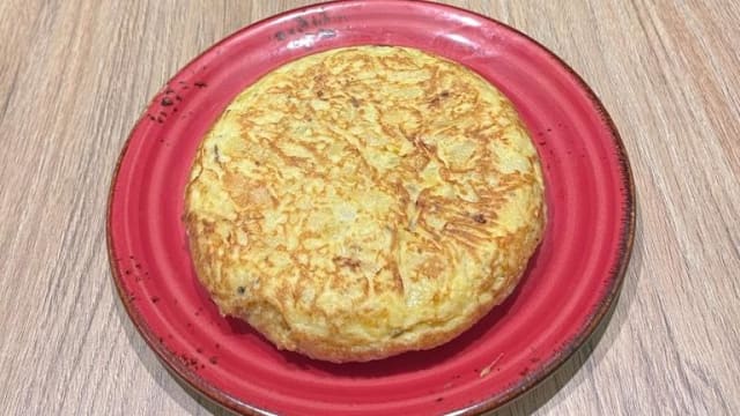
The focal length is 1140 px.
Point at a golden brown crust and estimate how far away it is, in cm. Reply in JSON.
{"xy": [365, 202], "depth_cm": 58.9}
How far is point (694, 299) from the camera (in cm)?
62.1
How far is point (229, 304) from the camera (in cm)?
58.0
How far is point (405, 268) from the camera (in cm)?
57.0
